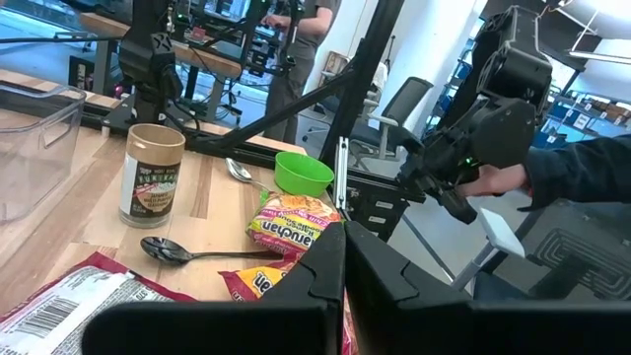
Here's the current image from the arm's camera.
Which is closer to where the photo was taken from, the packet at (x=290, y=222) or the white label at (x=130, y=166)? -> the white label
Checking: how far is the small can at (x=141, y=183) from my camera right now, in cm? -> approximately 35.2 cm
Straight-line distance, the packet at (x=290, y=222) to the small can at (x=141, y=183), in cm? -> approximately 18.1 cm
